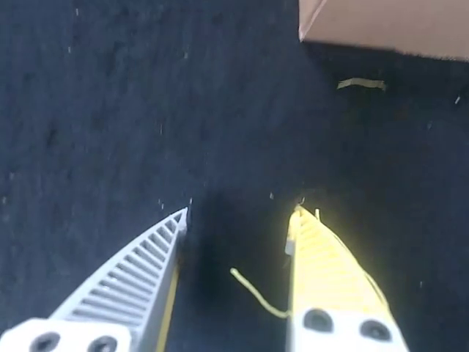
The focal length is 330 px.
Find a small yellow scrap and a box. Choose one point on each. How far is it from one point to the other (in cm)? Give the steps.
Small yellow scrap: at (361, 83), depth ≈ 16.5 cm
Box: at (382, 26), depth ≈ 14.6 cm
Offset across the image ≈ 2.0 cm
Depth offset = 16.5 − 14.6 = 1.9 cm
Straight-line distance = √(offset across the image² + depth offset²) = √(2.0² + 1.9²) = 2.8 cm
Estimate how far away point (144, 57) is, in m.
0.155
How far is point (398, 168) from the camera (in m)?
0.158
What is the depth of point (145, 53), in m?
0.156
